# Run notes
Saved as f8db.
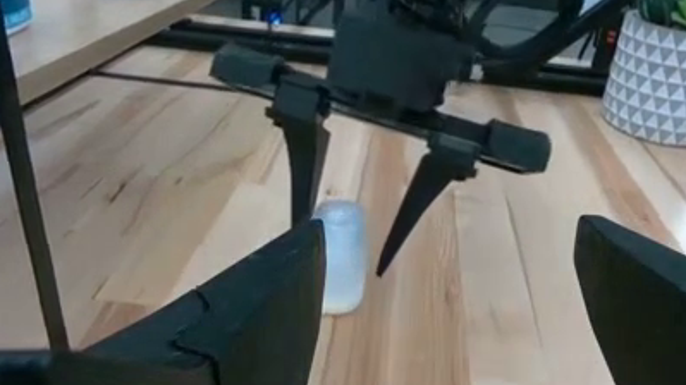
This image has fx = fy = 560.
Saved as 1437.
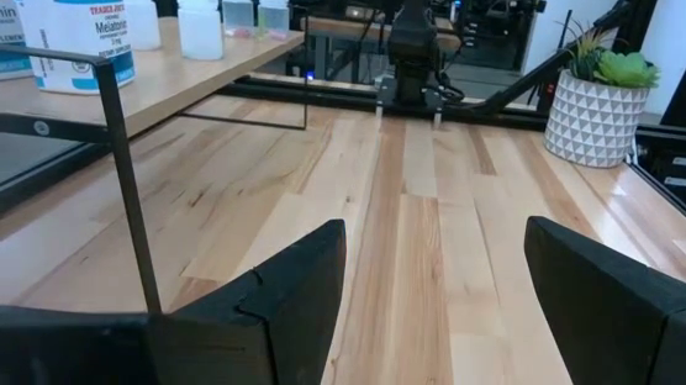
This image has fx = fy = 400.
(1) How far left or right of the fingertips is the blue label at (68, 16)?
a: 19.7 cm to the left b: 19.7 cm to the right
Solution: a: 19.7 cm to the left
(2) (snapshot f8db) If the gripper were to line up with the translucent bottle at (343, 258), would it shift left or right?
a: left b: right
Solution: a: left
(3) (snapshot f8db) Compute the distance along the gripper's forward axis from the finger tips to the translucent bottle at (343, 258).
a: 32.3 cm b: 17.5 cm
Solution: b: 17.5 cm
